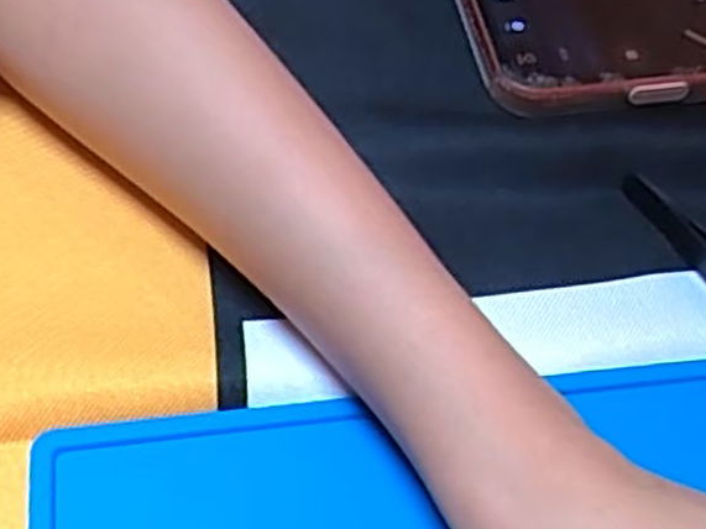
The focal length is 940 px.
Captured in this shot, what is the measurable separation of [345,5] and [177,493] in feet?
0.621

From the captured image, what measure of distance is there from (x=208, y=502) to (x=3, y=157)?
0.427ft

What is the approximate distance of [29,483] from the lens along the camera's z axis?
0.225m

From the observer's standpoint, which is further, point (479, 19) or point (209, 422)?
point (479, 19)

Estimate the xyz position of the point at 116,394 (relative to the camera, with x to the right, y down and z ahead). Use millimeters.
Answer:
(-60, 33, 237)

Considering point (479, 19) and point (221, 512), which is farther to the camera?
point (479, 19)

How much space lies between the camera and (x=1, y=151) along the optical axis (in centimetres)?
29.0

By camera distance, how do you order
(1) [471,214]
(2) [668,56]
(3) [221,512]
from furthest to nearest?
(2) [668,56], (1) [471,214], (3) [221,512]

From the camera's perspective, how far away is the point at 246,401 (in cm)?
23.9

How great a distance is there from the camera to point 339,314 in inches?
8.19

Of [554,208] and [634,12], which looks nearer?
[554,208]

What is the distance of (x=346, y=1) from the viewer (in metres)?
0.341

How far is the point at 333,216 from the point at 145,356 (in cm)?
6.8

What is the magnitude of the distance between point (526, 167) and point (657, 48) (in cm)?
6.8

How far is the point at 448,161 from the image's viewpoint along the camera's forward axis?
0.291 meters

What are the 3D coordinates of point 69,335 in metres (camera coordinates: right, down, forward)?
(-0.075, 0.019, 0.248)

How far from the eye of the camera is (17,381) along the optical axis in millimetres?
239

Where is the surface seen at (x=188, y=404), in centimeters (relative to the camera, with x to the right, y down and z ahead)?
(-4.2, 3.6, 23.7)

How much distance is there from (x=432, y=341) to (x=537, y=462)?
3.3 centimetres

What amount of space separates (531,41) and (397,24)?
0.048 meters

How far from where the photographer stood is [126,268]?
0.263 meters

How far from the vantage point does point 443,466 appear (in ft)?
0.624

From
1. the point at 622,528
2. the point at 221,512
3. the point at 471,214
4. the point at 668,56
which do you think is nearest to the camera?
the point at 622,528
